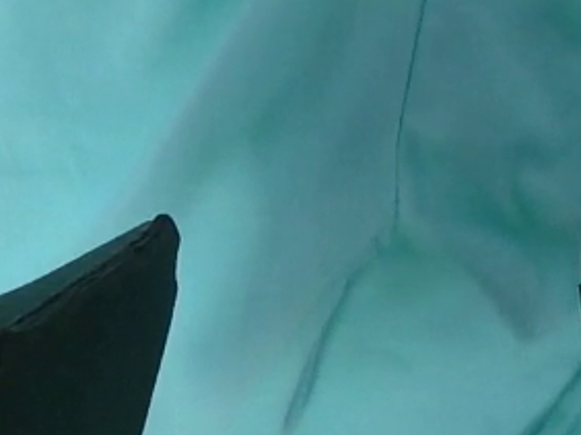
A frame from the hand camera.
(1) Which has the larger distance to the camera, the spot at 435,213 or the spot at 159,256?
Solution: spot at 435,213
(2) Could you estimate how far the spot at 134,198 is from the camera? Use centimetres. Just the number.
Solution: 19.6
(3) Distance of the spot at 186,242 from the lens? Use centimetres. Just the number.
Solution: 19.8
(4) In this picture, how far from the camera is the spot at 421,287? Use centimetres. Just the number.
Solution: 19.7
